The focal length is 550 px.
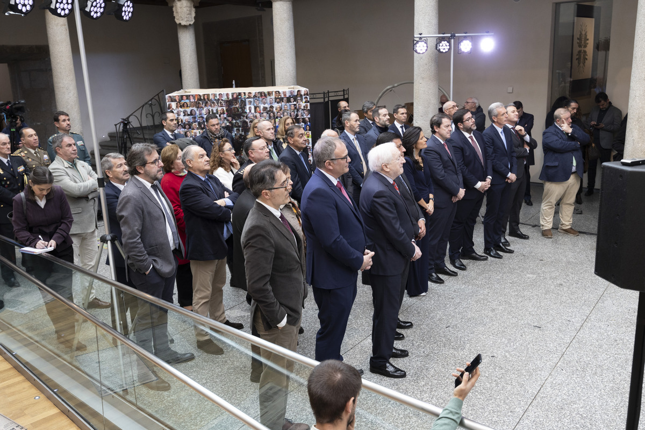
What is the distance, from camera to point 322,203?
3533 mm

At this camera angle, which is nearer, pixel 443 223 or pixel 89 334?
pixel 89 334

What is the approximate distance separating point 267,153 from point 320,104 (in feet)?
26.9

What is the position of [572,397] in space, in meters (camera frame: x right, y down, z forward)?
(1.64, 1.20, 3.59)

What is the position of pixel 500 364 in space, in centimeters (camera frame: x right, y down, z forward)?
(131, 111, 405)

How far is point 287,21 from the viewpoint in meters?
10.3

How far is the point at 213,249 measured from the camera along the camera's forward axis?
432cm

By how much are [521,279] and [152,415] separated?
403cm

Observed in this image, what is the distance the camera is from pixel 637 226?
1862 millimetres

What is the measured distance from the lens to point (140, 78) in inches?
596

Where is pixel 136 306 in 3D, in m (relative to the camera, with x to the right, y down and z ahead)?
(-1.16, 0.57, 3.41)

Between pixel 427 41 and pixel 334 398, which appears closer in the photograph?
pixel 334 398

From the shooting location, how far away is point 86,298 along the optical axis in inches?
147

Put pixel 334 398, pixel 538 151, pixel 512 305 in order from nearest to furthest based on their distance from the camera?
pixel 334 398 < pixel 512 305 < pixel 538 151

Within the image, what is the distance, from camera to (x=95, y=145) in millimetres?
4410

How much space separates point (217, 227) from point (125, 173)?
31.8 inches

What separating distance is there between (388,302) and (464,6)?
29.7 ft

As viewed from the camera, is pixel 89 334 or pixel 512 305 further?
pixel 512 305

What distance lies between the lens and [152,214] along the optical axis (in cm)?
381

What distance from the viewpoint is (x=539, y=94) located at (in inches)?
411

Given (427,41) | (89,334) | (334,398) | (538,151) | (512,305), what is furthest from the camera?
(538,151)

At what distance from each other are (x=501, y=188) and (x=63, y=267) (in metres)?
4.82

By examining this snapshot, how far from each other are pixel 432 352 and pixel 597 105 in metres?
7.02
